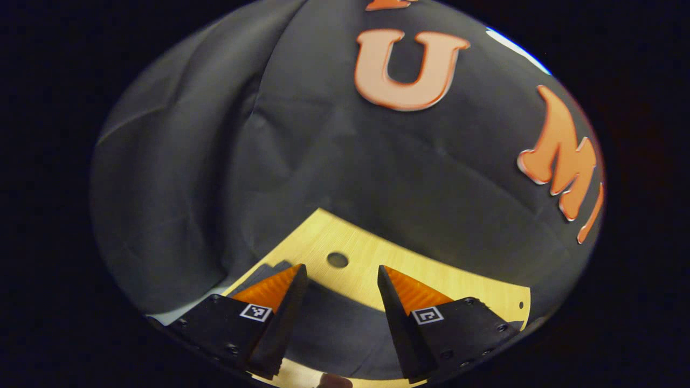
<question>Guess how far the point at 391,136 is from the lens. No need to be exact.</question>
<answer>43 centimetres.</answer>
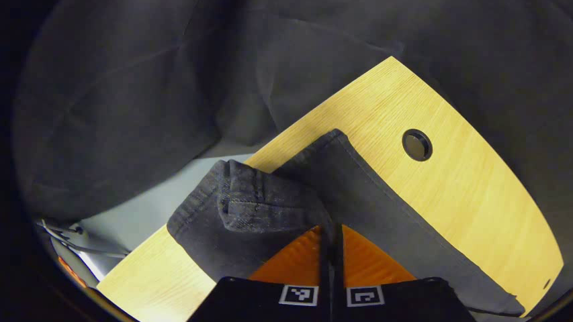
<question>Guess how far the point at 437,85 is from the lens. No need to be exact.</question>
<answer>37 centimetres.</answer>
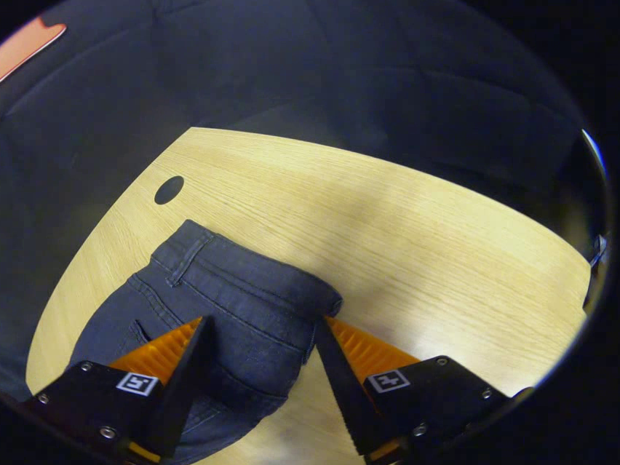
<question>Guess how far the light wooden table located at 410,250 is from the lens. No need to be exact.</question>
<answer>16 centimetres.</answer>
